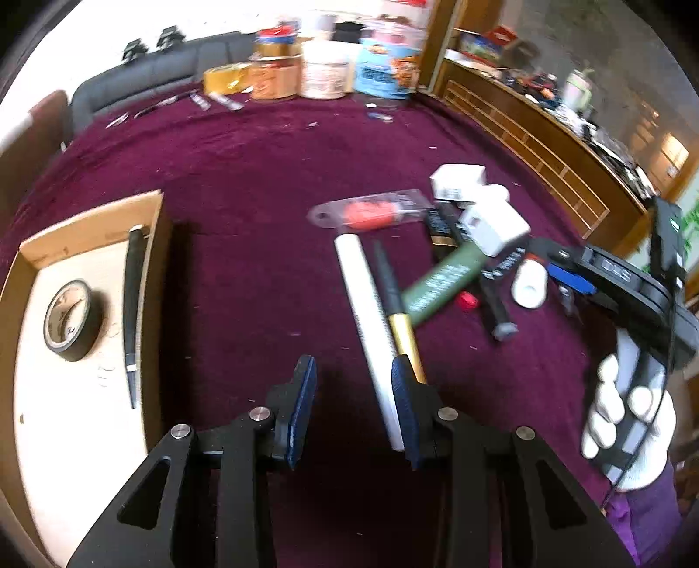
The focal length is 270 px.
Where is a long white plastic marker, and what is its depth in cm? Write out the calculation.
Location: (372, 326)
Edges: (362, 345), (392, 336)
Apparent span = √((392 − 362)² + (345 − 336)²) = 31 px
Physical span ≈ 1.9 cm
Distance from the camera = focal length × physical span / apparent span = 270 × 1.9 / 31 = 16.5 cm
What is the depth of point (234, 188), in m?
0.219
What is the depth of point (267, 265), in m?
0.181
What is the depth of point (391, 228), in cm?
22.3
